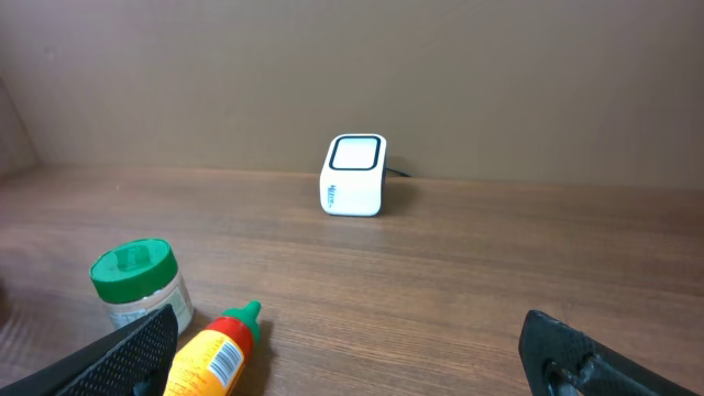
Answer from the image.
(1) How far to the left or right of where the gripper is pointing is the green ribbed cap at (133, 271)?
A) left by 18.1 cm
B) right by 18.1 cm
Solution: A) left by 18.1 cm
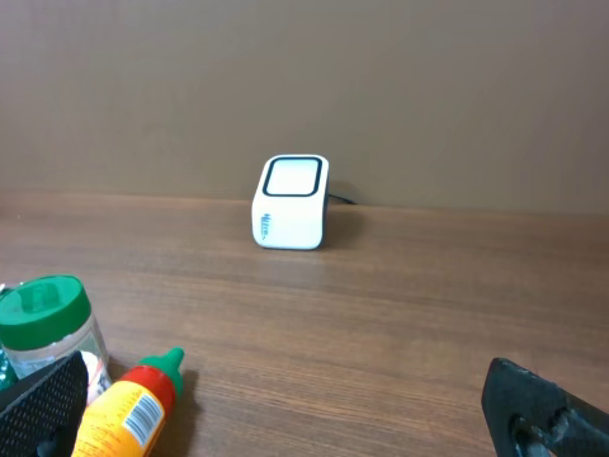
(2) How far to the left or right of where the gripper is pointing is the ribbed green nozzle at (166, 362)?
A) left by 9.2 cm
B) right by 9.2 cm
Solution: A) left by 9.2 cm
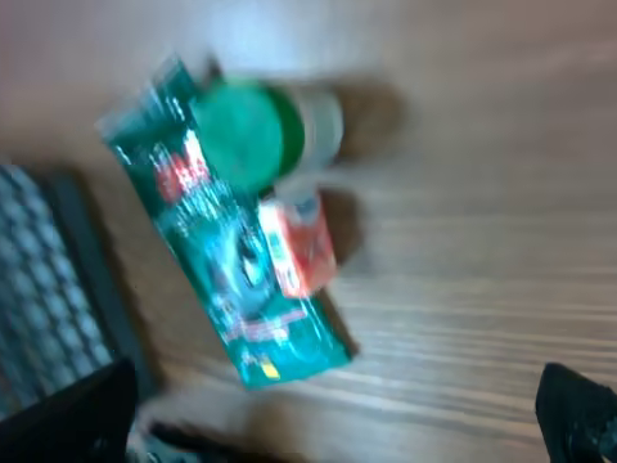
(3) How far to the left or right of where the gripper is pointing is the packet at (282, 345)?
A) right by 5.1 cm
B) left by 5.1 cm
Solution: B) left by 5.1 cm
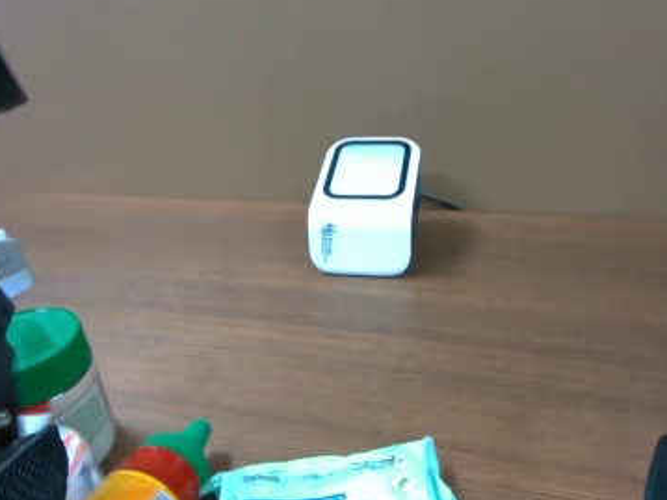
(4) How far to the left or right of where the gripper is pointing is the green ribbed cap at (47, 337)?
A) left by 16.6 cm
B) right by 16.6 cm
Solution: A) left by 16.6 cm
